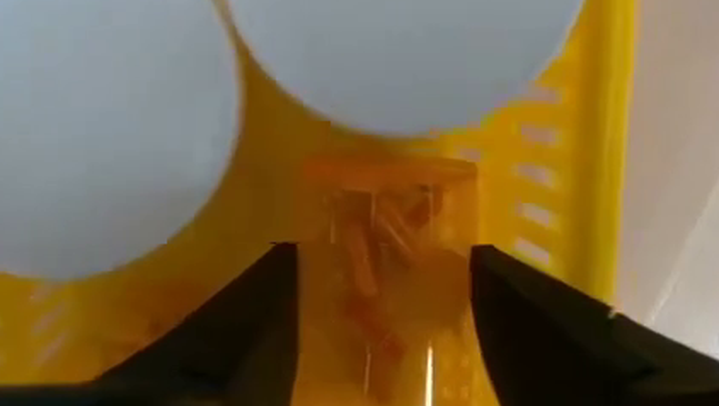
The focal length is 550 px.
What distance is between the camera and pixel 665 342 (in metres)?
0.071

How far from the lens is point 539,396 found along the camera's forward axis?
3.13 inches

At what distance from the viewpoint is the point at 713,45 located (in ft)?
0.434

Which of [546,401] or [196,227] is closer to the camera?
[546,401]

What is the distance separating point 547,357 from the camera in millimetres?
76

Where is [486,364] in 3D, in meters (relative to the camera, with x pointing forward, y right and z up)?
(0.099, 0.022, -0.028)

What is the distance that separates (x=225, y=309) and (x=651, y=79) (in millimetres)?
114

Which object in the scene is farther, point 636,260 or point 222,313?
point 636,260

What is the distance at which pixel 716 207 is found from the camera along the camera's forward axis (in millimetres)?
144

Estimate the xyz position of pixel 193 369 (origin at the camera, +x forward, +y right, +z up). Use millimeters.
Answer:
(62, -19, -18)

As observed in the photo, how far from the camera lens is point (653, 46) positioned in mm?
131

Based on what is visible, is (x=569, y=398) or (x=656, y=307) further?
(x=656, y=307)

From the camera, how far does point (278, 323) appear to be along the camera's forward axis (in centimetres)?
8.2

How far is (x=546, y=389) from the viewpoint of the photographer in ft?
0.253

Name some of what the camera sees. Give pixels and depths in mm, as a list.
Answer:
- pill bottle (385,287): 97 mm

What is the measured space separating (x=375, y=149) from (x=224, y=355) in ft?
0.224

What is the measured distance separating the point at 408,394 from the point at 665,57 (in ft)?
0.326
